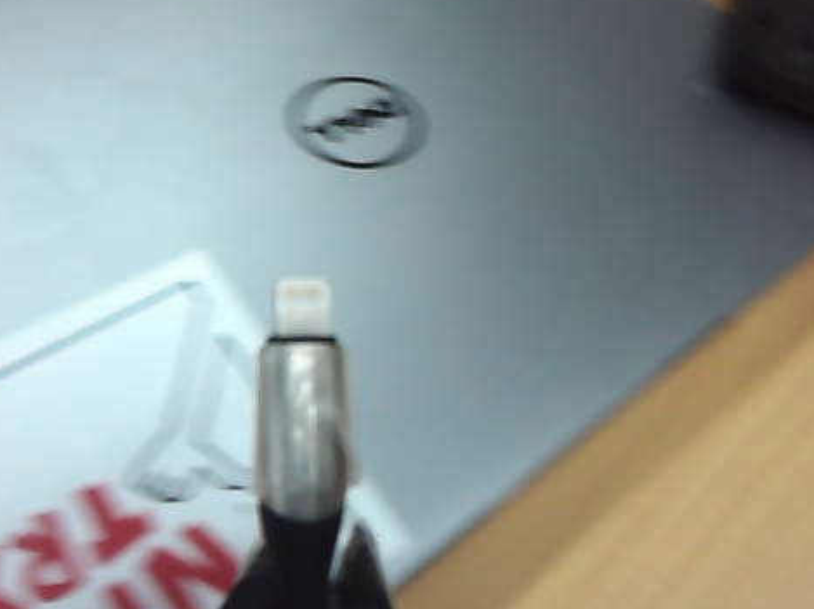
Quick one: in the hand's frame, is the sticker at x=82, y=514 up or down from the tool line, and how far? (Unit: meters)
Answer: For the arm to point straight at the sticker at x=82, y=514, its up/down shift in the end effector's frame is 0.046 m down.
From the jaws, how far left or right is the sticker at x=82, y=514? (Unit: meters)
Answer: 0.053 m to the left to line up with the sticker at x=82, y=514.
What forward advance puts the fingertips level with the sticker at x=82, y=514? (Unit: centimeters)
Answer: Still 4.7 cm.
